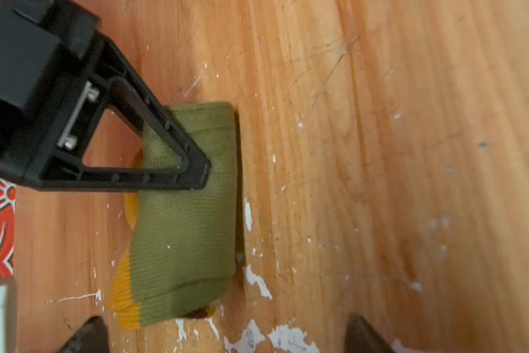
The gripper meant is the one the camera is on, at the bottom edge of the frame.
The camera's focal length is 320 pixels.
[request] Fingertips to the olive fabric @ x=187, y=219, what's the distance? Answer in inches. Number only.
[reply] 2.7
